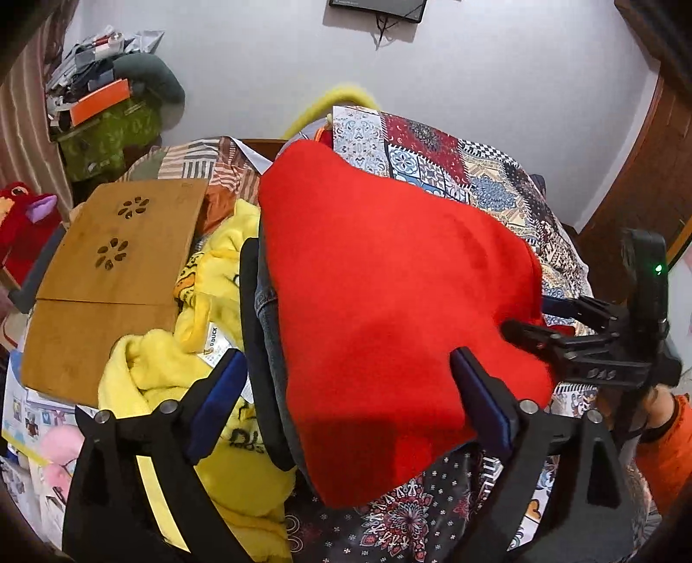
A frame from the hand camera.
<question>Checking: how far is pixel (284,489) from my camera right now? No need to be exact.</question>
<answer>0.17 m</answer>
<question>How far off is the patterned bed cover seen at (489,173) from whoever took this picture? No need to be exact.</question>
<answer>0.58 m</answer>
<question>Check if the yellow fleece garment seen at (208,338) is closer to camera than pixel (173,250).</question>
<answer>yes</answer>
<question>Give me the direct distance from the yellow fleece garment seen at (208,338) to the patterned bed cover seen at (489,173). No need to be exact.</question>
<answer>0.70 m</answer>
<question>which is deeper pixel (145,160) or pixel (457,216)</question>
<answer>pixel (145,160)</answer>
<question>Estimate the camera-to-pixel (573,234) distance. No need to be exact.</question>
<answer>1.72 m</answer>
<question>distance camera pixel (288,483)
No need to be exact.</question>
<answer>0.18 m</answer>
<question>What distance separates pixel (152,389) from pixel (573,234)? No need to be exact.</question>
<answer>2.76 m</answer>
